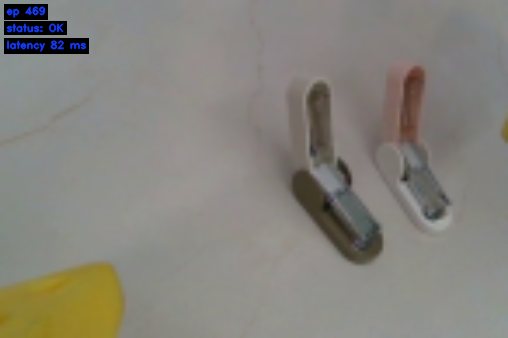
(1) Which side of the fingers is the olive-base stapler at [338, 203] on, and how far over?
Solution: Right: 0.6 in.
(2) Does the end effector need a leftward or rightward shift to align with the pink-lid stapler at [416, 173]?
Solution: Right.
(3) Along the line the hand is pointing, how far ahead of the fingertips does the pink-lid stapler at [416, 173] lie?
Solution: 7.0 in.
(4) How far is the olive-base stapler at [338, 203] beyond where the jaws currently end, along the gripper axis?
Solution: 5.4 in.
